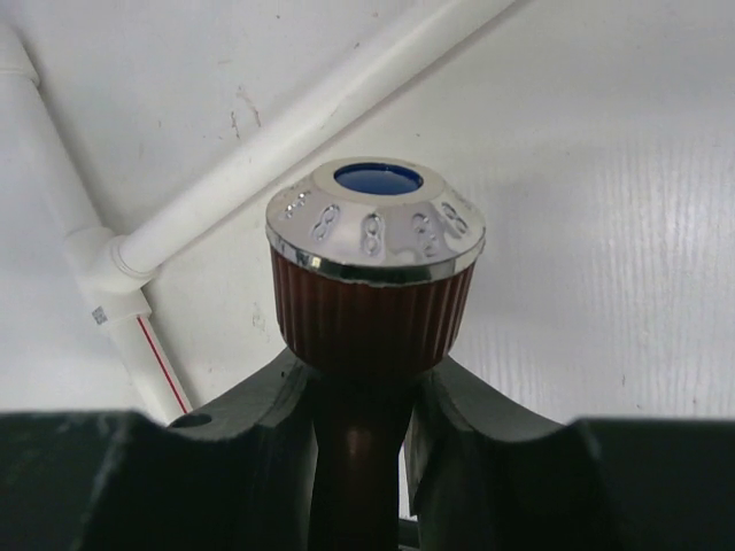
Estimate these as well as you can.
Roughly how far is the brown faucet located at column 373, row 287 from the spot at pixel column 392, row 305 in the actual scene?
0.5cm
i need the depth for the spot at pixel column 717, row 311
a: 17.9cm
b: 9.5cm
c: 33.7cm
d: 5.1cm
a
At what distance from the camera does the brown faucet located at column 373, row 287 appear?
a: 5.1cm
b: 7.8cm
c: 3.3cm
b
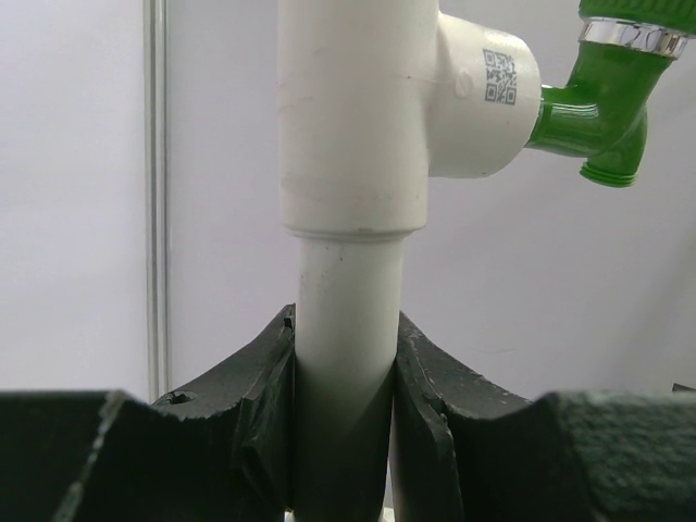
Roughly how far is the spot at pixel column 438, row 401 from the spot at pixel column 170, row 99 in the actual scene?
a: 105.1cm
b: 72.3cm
b
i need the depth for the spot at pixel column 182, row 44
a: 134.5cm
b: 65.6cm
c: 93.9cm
b
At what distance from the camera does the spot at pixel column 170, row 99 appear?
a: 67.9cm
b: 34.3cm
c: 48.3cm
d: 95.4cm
a
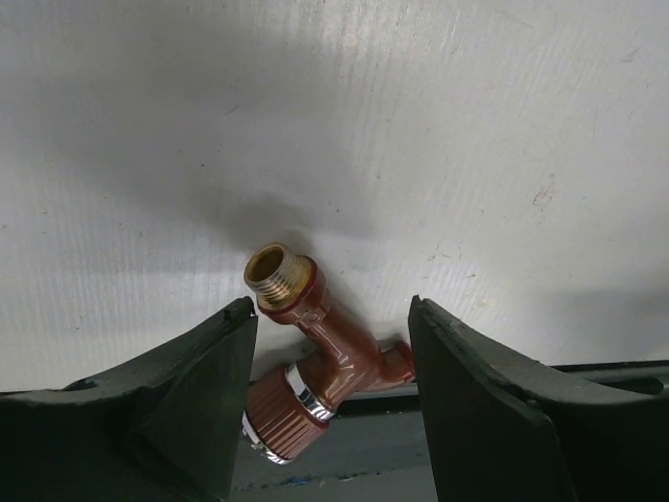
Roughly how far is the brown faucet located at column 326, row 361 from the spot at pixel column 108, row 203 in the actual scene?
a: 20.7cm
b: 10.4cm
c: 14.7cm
b
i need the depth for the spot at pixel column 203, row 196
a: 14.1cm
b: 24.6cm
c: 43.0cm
a
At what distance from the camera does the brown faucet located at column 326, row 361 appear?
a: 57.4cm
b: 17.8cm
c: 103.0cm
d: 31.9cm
b
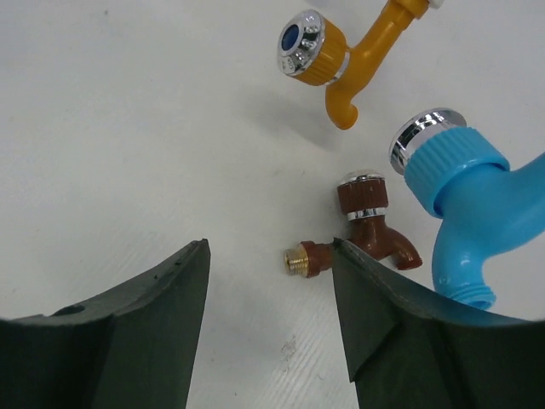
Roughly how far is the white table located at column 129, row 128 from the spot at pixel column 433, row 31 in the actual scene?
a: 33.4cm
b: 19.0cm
a
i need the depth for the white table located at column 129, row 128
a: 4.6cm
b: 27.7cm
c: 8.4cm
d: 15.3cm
b
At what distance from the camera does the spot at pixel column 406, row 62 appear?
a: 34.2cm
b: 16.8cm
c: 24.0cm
a
